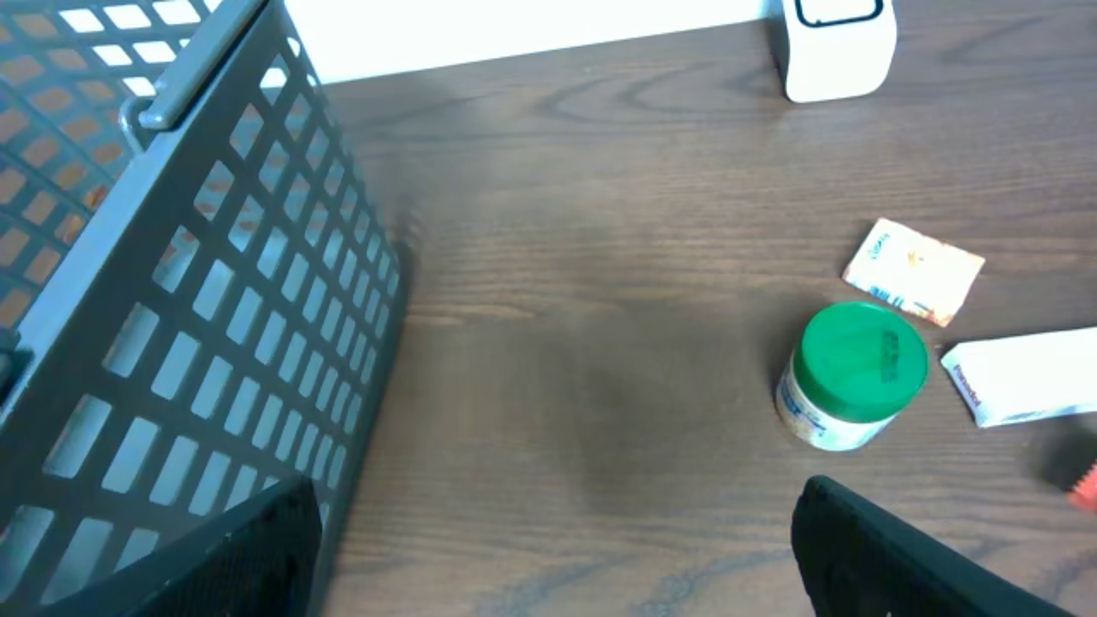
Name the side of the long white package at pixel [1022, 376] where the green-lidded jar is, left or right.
left

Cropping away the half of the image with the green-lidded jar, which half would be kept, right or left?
left

